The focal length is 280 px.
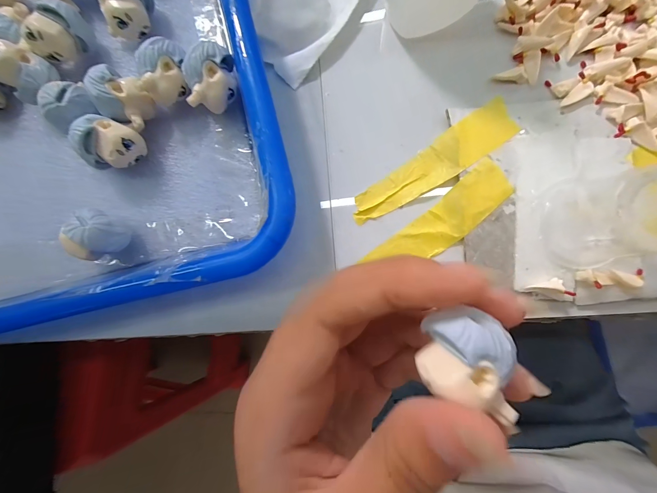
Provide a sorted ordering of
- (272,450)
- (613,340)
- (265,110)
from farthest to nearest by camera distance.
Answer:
(613,340), (265,110), (272,450)

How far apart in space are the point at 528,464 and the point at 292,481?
0.22m

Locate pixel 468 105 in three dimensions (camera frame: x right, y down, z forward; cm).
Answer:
(6.7, -6.7, 13.5)

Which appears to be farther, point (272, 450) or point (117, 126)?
point (117, 126)

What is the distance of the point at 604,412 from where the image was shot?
0.810 feet

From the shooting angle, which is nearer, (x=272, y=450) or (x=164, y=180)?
(x=272, y=450)

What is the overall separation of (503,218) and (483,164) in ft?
0.09

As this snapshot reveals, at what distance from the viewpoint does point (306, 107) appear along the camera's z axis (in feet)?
0.48

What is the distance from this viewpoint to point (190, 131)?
145 mm

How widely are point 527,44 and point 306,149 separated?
11.2cm

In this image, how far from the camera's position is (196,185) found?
0.14 m

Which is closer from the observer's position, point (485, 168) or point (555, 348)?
point (485, 168)

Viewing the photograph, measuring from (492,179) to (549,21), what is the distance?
7.5 cm

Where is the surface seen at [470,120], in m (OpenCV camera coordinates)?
(0.067, -0.059, 0.133)

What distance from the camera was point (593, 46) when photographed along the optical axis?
0.13 m

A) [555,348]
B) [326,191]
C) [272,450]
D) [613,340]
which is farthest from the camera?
[613,340]

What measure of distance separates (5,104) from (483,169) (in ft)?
0.83

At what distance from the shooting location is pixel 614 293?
0.12 metres

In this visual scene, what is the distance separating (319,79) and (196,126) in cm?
6.8

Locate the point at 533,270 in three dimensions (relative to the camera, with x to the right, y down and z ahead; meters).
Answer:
(0.088, 0.010, 0.123)

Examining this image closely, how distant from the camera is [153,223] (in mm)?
142

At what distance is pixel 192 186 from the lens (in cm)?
14.2

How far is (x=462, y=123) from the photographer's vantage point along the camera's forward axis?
13.3 centimetres
